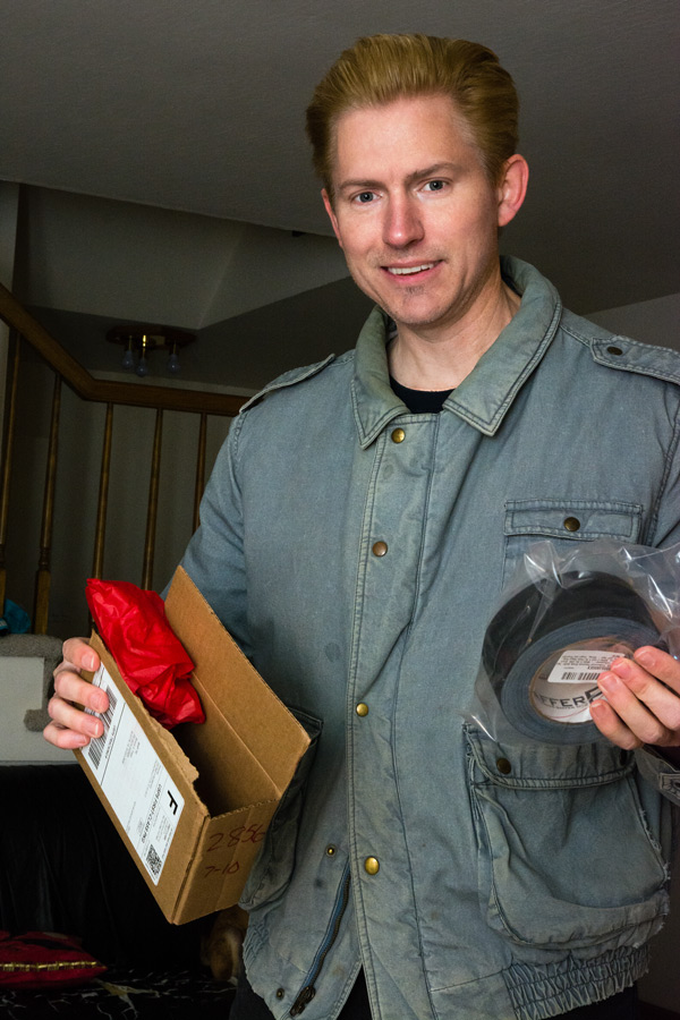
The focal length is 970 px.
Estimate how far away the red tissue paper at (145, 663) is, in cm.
91.2
